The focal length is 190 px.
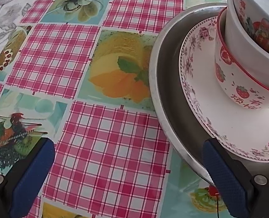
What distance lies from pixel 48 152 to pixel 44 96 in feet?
0.499

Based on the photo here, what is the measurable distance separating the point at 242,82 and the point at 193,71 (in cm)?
6.5

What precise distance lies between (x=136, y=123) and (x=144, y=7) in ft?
0.652

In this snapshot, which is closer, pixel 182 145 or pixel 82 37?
pixel 182 145

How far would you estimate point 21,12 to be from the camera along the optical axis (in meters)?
0.303

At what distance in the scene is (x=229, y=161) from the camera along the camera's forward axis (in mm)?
88

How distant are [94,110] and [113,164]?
0.068 m

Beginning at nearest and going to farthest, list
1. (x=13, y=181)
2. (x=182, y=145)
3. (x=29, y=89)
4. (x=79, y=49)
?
(x=13, y=181) → (x=182, y=145) → (x=29, y=89) → (x=79, y=49)

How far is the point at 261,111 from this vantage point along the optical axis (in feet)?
0.588

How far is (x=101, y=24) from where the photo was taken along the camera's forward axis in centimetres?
27.4

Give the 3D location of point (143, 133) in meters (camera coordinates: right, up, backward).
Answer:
(0.011, -0.028, -0.214)

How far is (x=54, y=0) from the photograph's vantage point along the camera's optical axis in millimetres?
307

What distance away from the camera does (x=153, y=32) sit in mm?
266

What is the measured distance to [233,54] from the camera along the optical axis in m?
0.132

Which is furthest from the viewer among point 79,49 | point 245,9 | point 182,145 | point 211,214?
point 79,49

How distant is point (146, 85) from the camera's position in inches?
9.29

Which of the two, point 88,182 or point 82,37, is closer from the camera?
point 88,182

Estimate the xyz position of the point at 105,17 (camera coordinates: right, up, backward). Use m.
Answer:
(-0.046, 0.146, -0.281)

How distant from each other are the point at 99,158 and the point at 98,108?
0.060 m

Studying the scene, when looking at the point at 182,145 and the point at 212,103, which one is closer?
the point at 182,145

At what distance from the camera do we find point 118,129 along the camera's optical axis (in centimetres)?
21.6

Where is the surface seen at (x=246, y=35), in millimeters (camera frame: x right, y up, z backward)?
(74, 45, -104)

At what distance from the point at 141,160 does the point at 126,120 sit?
0.048m
